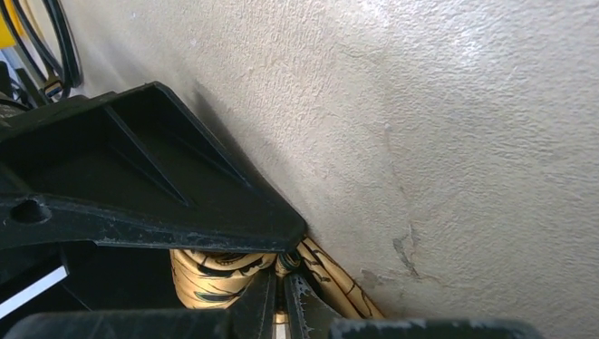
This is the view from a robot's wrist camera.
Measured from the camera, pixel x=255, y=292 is four inches away.
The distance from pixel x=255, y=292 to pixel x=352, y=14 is three inches.
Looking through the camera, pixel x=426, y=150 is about three inches away.
